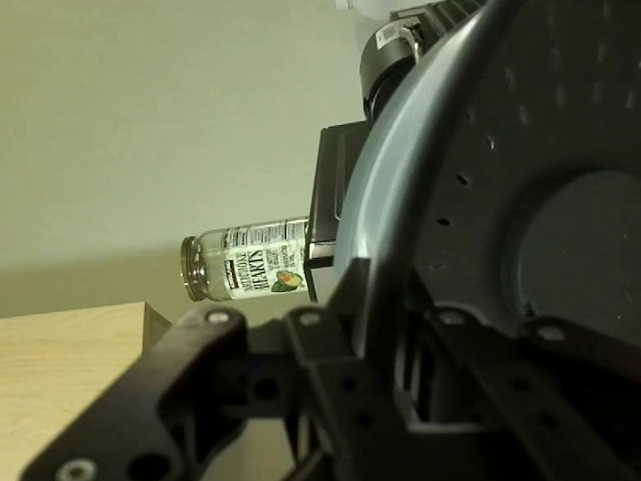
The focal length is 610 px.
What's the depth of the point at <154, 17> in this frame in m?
About 1.3 m.
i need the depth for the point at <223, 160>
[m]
About 1.2 m.
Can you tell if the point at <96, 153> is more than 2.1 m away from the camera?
No.
